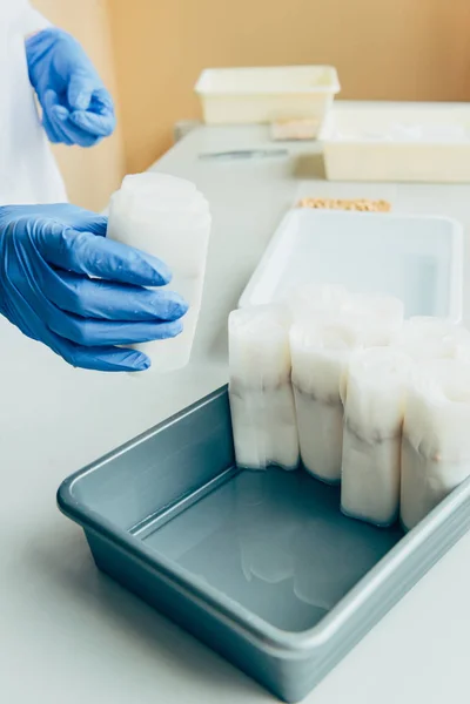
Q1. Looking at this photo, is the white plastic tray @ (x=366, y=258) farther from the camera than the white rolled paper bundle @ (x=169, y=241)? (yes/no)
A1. Yes.

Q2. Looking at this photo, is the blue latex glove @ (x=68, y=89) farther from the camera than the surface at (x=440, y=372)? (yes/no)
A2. Yes.

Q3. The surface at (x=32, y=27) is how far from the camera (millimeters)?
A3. 1402 millimeters.

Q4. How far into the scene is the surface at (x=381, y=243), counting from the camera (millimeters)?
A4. 1255 millimeters.

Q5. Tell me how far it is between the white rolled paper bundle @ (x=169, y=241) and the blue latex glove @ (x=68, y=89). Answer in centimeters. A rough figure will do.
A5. 60 centimeters.

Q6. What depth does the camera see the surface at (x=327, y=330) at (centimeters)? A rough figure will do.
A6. 84 centimeters.

